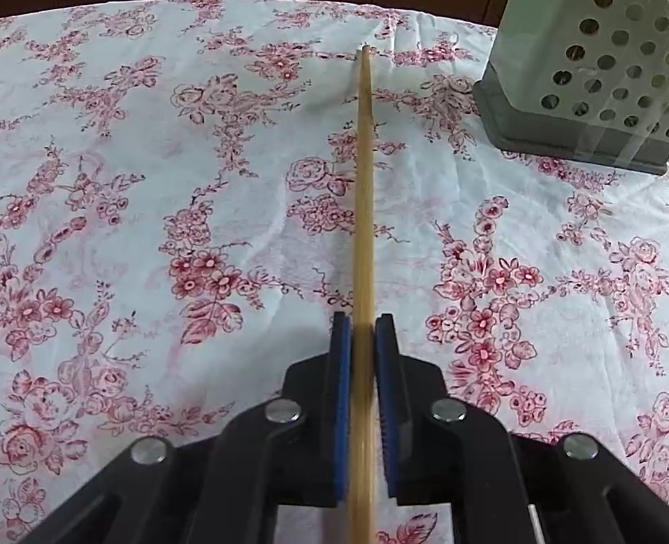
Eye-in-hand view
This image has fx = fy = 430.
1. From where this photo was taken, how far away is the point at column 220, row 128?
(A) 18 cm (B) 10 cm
A
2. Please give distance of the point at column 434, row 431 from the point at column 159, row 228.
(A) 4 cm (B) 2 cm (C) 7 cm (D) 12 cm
D
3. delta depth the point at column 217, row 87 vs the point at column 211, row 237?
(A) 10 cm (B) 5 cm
B
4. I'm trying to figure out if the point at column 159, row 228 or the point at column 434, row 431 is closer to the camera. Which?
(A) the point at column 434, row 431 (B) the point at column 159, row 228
A
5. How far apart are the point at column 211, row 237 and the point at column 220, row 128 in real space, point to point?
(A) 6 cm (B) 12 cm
A
